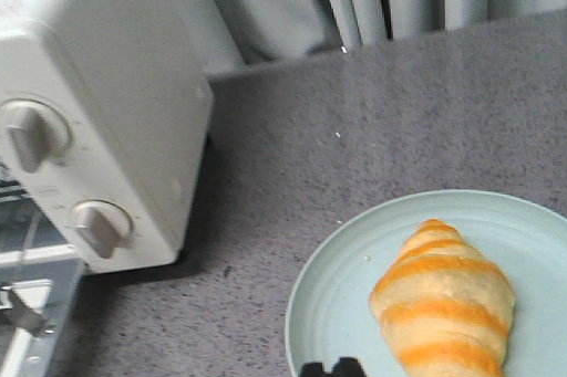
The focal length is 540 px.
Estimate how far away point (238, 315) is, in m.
0.377
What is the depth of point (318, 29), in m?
0.601
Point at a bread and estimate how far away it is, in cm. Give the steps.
Position in the image: (443, 301)
Opposite edges: (403, 366), (514, 303)
Size in pixels = sqrt((514 - 403)^2 + (366 - 303)^2) = 128 px
True size ≈ 7.4 cm
Depth = focal length * true size / size in pixels = 540 * 7.4 / 128 = 31.2 cm
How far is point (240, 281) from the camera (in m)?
0.397
